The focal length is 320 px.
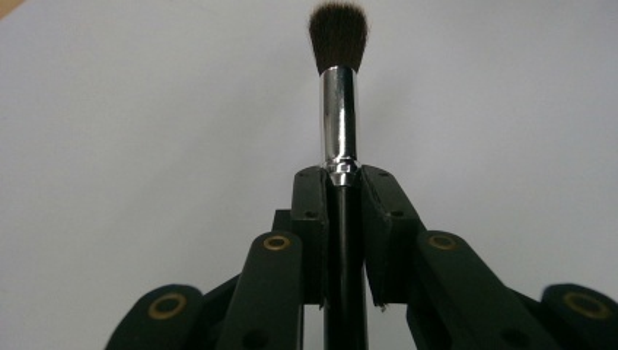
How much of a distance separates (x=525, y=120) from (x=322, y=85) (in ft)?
0.486

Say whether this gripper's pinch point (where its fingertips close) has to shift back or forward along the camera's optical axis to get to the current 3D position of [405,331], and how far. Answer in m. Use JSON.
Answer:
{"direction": "forward", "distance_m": 0.039}

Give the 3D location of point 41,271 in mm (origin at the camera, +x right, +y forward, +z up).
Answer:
(-153, 179, -56)

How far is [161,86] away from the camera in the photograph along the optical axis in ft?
0.705

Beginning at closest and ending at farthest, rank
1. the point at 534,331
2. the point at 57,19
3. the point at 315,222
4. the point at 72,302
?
the point at 534,331, the point at 315,222, the point at 72,302, the point at 57,19

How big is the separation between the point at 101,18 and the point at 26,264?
0.183 m

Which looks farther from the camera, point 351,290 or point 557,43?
point 557,43

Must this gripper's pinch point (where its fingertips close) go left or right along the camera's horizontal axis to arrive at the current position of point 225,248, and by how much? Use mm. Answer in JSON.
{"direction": "left", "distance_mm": 56}

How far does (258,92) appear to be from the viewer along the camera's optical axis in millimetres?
206

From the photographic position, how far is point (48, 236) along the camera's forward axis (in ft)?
0.609

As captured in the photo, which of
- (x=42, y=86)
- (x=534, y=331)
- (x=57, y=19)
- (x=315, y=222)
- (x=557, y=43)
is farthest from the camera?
(x=57, y=19)

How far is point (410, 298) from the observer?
7.2cm

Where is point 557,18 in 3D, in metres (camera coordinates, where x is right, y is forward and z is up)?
(0.163, 0.204, 0.102)

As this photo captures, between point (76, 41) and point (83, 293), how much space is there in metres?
0.185

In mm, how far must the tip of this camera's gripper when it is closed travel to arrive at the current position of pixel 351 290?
39

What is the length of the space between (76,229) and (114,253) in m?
0.030

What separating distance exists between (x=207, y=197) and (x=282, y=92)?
8.1cm

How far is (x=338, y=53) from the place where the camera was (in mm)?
100

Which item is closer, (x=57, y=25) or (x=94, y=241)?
(x=94, y=241)

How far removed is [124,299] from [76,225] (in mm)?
56

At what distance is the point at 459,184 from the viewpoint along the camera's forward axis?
17.4cm

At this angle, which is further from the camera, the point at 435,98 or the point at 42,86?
the point at 42,86

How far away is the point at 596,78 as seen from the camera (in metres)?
0.188

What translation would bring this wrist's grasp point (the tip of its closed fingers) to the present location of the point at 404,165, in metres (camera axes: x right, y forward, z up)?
(0.045, 0.068, 0.011)

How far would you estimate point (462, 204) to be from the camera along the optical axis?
0.170 meters

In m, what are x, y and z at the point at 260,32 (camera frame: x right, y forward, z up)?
(-0.034, 0.223, 0.100)

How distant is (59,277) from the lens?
0.581 ft
